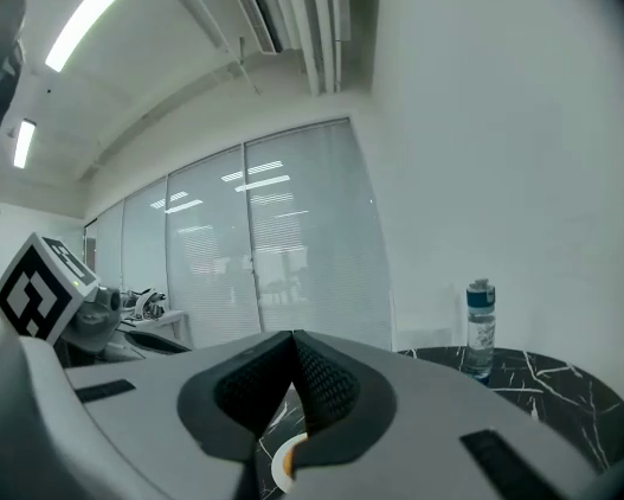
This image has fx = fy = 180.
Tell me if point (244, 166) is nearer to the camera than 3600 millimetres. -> Yes.
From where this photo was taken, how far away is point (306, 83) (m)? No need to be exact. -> The depth is 1.55 metres.
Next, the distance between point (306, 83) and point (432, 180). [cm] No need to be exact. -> I get 176 centimetres.
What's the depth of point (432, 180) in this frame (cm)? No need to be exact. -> Estimated at 90 centimetres.
